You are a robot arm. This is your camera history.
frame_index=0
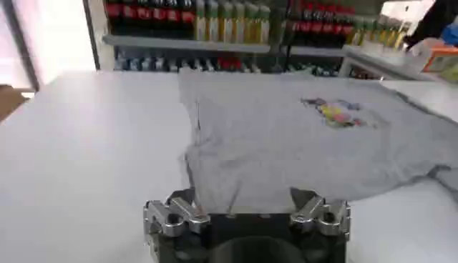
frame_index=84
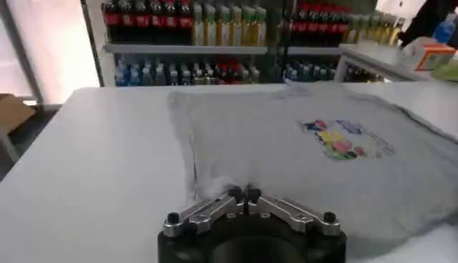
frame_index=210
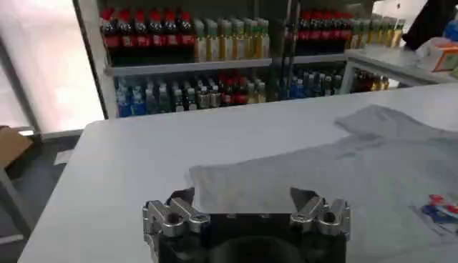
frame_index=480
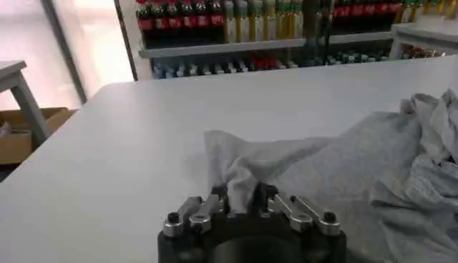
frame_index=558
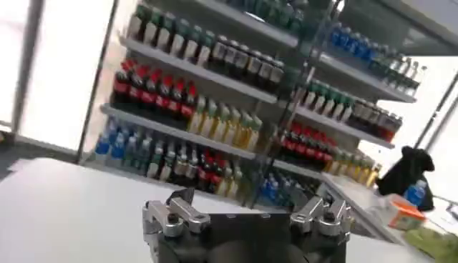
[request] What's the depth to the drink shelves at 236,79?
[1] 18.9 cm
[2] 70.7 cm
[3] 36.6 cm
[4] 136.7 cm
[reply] 4
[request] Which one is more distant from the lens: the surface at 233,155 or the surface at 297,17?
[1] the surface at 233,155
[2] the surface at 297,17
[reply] 1
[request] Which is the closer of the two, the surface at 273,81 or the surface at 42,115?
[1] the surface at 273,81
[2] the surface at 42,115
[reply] 1
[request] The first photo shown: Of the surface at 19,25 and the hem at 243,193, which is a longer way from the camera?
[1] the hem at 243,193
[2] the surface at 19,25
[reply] 2
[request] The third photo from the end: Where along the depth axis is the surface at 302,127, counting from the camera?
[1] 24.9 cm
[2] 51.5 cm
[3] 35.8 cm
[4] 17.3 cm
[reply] 2
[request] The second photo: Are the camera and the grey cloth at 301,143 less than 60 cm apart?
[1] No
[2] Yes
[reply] 2
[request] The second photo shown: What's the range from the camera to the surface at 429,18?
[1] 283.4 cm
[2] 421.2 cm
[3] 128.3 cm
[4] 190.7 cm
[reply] 3
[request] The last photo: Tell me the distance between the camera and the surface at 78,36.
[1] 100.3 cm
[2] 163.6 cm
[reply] 2
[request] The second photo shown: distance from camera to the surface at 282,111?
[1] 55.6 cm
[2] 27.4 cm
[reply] 1
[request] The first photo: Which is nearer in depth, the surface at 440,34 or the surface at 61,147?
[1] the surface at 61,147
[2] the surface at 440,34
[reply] 1
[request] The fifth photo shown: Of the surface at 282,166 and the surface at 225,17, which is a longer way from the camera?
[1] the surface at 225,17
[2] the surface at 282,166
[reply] 2
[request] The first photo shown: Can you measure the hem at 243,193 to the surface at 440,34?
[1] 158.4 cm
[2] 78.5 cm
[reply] 1
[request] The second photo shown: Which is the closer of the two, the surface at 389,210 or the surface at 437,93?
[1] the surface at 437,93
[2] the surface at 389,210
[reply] 2
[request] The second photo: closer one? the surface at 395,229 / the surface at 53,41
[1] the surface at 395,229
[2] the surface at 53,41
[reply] 1
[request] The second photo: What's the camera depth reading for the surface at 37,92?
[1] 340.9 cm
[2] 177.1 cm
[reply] 2
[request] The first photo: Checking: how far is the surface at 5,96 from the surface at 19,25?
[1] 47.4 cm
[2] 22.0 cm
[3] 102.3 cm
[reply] 1
